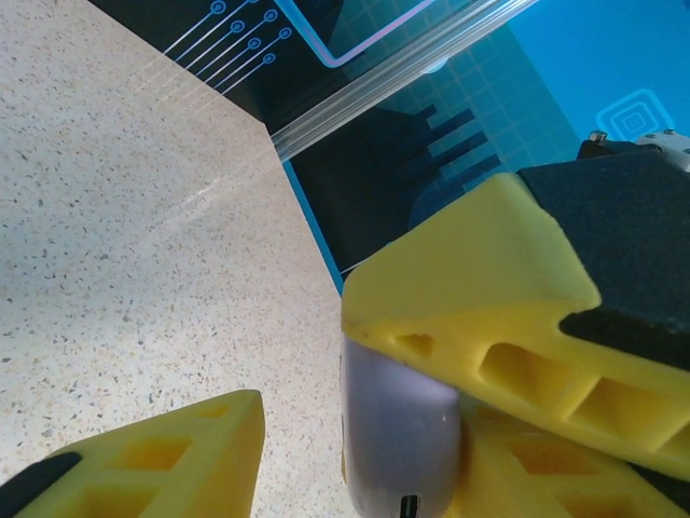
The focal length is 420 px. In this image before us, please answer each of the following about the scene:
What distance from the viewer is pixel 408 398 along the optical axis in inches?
2.66

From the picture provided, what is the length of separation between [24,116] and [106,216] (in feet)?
0.257

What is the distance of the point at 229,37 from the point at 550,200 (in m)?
0.548

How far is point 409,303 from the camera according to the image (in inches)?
2.49

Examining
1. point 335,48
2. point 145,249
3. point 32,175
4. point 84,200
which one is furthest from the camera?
point 335,48

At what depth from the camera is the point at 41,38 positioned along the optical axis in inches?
12.52

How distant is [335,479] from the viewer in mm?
388

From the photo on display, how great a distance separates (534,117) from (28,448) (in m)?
0.675

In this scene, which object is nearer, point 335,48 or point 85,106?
point 85,106

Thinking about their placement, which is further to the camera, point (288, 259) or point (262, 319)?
point (288, 259)

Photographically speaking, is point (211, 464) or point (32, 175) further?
point (32, 175)

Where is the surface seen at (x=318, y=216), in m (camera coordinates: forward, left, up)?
(0.736, 0.046, 0.073)

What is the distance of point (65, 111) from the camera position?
0.995ft

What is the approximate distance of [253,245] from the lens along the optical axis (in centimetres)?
46.8

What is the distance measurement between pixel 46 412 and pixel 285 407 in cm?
20.4

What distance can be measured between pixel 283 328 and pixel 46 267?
0.237 m

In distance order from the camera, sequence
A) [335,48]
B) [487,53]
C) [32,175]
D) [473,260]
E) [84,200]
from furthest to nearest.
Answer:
[487,53] → [335,48] → [84,200] → [32,175] → [473,260]

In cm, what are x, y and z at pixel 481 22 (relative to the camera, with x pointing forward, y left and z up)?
(63.5, -20.9, 36.1)

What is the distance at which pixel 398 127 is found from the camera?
695 millimetres

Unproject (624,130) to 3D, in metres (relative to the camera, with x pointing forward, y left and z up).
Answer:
(0.578, -0.389, 0.178)

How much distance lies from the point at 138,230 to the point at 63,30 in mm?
189

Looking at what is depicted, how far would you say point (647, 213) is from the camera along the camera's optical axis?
0.199 ft

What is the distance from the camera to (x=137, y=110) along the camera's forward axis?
386 millimetres
